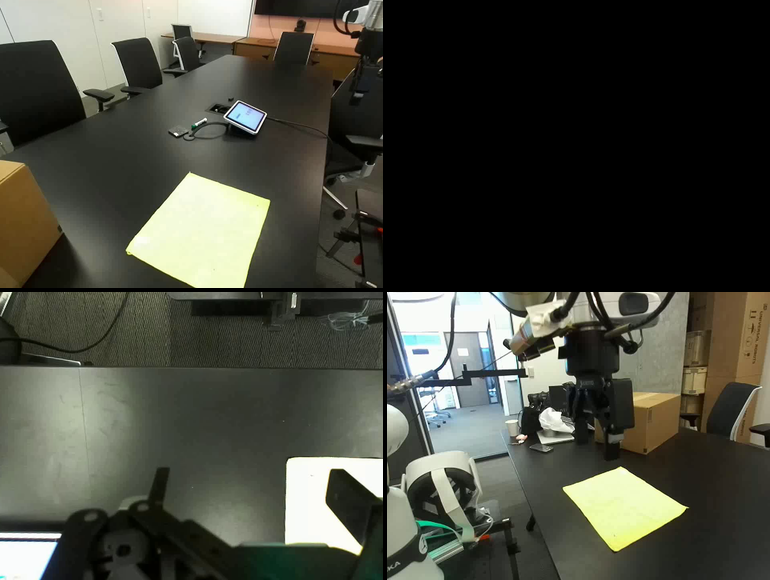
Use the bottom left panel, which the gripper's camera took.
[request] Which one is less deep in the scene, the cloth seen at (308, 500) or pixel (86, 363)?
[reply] The cloth seen at (308, 500).
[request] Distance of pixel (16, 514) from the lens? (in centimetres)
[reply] About 63.7 cm.
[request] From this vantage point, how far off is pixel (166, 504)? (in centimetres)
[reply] About 59.0 cm.
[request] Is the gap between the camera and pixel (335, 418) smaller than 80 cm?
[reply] Yes.
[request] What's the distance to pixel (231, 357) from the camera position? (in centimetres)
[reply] About 126.5 cm.
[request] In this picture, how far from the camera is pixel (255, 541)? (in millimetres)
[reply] About 590 mm.
